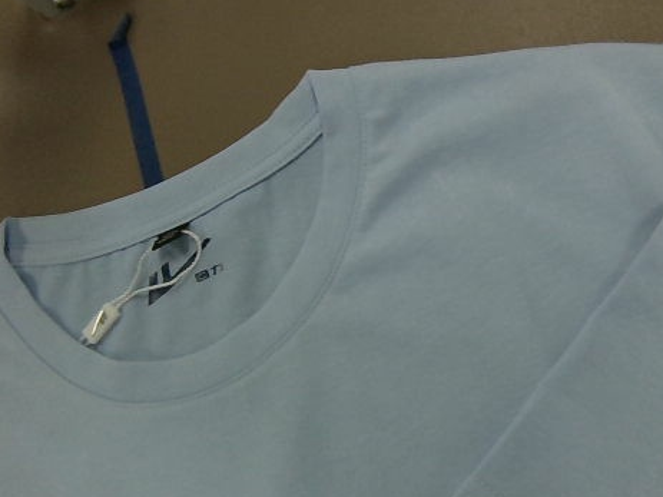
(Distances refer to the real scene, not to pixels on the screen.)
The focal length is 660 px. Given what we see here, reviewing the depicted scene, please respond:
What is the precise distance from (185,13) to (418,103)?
12.8 centimetres

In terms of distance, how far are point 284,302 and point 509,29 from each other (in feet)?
0.479

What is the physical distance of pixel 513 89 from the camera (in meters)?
0.262

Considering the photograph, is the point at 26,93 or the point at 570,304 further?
the point at 26,93

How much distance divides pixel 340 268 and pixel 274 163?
0.057m

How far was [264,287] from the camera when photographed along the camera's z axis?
277 millimetres

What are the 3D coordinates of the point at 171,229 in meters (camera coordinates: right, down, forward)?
(-0.070, -0.008, 0.295)

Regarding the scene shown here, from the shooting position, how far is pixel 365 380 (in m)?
0.253

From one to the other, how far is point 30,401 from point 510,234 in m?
0.218

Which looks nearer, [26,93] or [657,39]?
[657,39]

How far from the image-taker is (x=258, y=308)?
275 mm

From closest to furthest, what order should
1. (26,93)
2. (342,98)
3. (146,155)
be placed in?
(342,98) < (146,155) < (26,93)

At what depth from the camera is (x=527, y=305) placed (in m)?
0.240

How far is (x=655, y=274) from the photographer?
225 millimetres

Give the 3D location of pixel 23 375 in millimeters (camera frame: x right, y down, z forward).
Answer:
(-136, 57, 303)

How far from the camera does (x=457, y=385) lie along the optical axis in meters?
0.241

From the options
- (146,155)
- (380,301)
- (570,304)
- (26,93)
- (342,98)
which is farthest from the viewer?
(26,93)

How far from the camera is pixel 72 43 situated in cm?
34.0

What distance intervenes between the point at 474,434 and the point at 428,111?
0.130 metres

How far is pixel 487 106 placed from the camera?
0.264m

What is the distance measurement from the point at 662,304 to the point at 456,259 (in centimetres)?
7.5

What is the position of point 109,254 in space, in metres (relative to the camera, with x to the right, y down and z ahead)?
(-0.099, 0.003, 0.305)

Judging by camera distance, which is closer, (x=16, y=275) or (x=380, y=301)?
(x=380, y=301)
